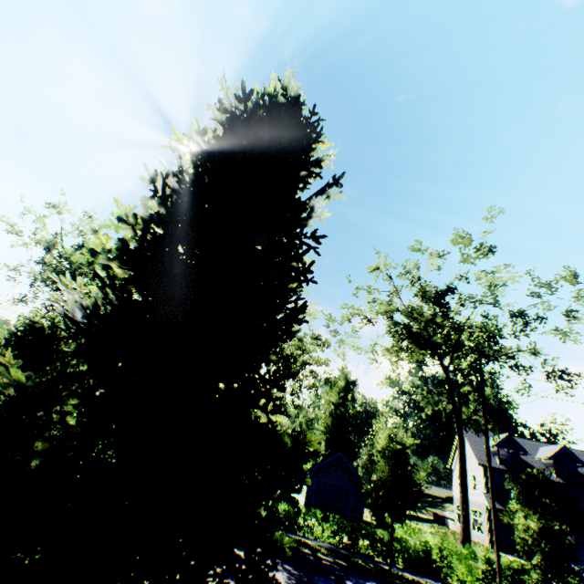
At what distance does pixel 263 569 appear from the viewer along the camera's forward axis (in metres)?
4.52

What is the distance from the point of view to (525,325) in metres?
21.0

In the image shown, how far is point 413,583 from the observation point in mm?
14359

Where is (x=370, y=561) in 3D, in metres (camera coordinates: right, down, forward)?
(4.33, 14.95, 16.19)

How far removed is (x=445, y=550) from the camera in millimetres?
17625

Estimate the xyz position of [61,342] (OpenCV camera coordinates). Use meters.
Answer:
(-10.13, 2.23, 12.84)

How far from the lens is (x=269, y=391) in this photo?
6.29 metres

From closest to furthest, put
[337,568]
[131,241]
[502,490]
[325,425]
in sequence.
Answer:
[131,241], [337,568], [502,490], [325,425]

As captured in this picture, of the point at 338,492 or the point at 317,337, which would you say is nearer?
the point at 317,337

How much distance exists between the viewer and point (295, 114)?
9.17 metres

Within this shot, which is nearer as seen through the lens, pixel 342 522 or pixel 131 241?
pixel 131 241

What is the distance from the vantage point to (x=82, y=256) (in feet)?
18.6

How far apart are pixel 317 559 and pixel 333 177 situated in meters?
17.7

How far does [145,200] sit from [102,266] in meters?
1.56

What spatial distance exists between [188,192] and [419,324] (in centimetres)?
2286

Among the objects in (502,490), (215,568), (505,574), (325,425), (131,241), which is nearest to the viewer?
(215,568)

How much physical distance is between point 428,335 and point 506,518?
1192 centimetres

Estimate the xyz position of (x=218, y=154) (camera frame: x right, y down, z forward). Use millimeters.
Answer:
(-1717, -3210, 6824)

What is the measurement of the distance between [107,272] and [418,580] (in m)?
20.5

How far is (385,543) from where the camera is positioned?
17.3 metres

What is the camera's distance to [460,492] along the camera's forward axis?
21312 millimetres

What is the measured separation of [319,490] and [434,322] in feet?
62.1

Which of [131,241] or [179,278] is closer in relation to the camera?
[179,278]
